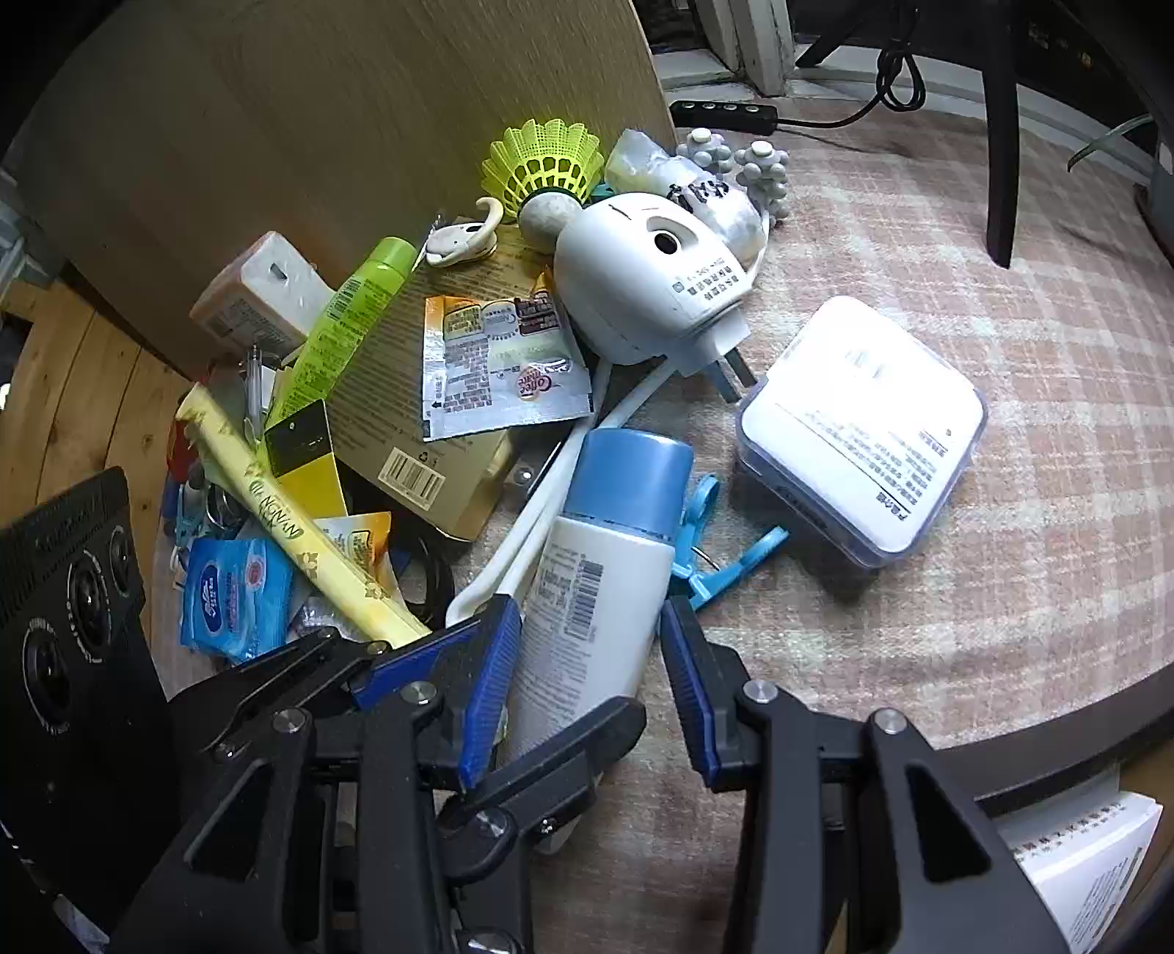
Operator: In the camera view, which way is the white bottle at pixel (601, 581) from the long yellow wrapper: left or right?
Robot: right
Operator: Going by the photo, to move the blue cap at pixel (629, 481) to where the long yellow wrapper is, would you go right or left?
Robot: left
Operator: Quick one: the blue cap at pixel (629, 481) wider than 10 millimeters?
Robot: Yep
